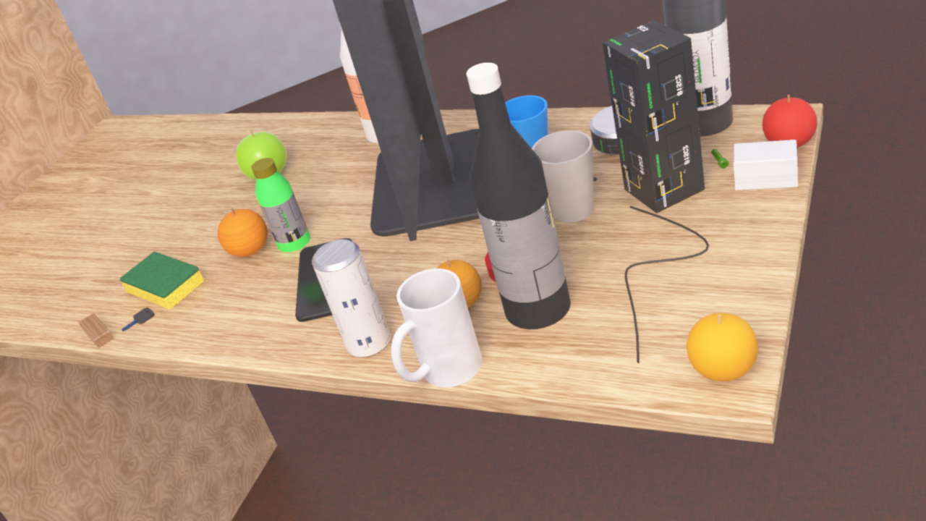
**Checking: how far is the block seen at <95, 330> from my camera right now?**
4.1ft

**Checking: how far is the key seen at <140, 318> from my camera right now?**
4.2ft

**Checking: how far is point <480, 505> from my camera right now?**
6.8ft

